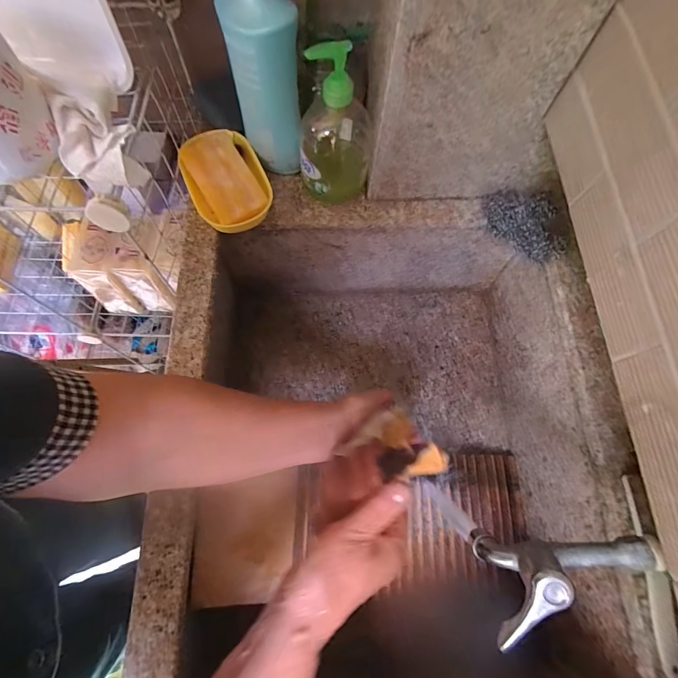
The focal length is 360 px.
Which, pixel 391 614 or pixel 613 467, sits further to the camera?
pixel 391 614

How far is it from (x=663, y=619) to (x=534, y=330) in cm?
32.7

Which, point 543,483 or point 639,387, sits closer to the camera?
point 639,387

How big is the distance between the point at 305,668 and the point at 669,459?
27.6cm

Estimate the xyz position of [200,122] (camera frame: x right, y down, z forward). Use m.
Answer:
(-0.216, -0.334, 0.548)

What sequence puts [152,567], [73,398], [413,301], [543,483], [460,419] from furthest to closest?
[413,301] → [460,419] → [543,483] → [152,567] → [73,398]

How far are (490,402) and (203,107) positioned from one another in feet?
2.141

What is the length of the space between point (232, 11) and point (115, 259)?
337 millimetres

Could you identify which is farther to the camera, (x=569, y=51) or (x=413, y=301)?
(x=413, y=301)

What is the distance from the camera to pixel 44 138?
12.13 inches

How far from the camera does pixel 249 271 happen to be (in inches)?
23.67

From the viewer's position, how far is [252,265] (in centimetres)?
57.8

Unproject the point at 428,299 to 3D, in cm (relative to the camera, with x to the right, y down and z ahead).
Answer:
(16.5, -7.3, 69.0)

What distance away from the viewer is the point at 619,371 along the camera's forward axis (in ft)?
0.961

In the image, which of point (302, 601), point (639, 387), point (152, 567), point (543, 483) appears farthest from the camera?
point (543, 483)

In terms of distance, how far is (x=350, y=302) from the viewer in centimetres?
67.5

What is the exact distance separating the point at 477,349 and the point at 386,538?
1.532ft

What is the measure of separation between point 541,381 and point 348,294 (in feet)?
1.112

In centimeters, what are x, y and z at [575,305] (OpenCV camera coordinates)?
(28.1, -4.0, 44.9)

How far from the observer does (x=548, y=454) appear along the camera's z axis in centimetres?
49.2

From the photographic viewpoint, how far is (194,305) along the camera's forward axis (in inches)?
16.41

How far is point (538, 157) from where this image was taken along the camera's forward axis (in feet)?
1.470

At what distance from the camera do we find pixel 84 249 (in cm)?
49.9
